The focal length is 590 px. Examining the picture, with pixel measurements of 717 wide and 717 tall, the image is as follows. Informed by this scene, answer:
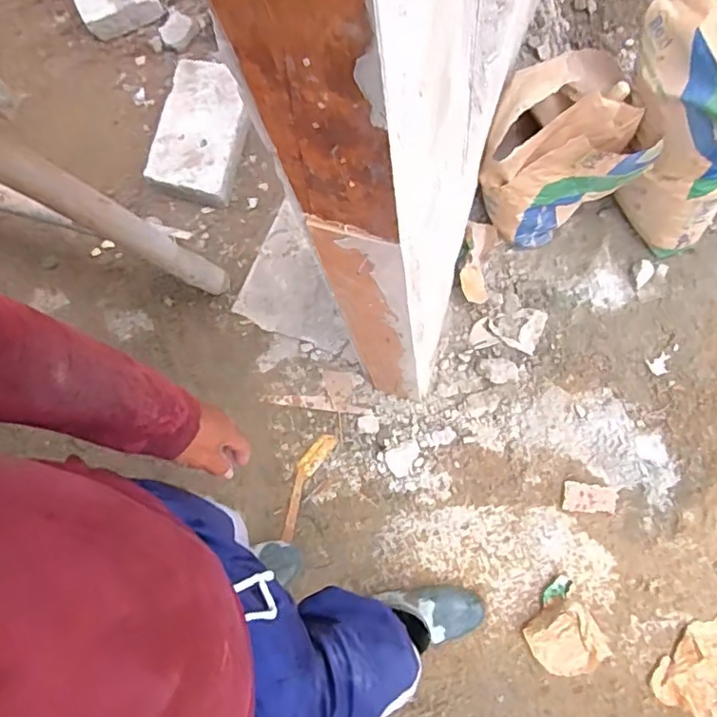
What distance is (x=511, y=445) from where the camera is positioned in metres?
1.294

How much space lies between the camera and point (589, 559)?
1226 mm

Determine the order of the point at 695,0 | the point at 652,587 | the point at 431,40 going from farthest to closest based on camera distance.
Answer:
the point at 652,587, the point at 695,0, the point at 431,40

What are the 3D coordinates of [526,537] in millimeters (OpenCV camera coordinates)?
(360, 385, 1240)

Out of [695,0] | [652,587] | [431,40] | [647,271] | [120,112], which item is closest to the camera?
[431,40]

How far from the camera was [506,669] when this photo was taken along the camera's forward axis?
1.195m

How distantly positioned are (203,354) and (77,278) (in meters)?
0.393

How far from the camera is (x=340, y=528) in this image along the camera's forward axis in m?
1.295

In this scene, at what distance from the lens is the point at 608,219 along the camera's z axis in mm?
1451

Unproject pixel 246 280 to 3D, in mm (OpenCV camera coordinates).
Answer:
(-272, -190, 1486)

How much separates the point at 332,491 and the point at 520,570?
44.0 centimetres

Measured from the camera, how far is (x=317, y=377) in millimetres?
1391

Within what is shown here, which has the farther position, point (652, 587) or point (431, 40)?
point (652, 587)

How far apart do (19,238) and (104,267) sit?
0.224 m

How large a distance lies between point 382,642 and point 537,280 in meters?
0.966

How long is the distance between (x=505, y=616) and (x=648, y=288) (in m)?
0.837

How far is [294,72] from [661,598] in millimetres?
1263

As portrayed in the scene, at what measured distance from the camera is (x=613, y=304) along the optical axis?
1390 millimetres

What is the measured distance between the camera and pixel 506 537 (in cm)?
124.0

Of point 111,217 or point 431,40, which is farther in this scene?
point 111,217

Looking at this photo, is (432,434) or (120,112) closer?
(432,434)

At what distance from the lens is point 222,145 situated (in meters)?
1.502

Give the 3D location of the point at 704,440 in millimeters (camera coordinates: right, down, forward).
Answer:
(776, 185, 1271)
